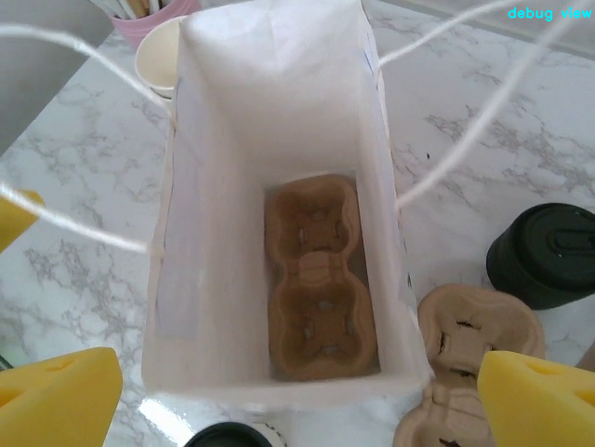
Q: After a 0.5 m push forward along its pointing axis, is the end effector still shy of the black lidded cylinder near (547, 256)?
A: No.
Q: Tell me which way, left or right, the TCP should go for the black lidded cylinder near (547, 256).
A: Right.
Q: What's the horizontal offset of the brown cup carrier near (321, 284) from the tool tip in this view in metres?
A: Right by 0.021 m.
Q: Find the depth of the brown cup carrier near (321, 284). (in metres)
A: 0.374 m.
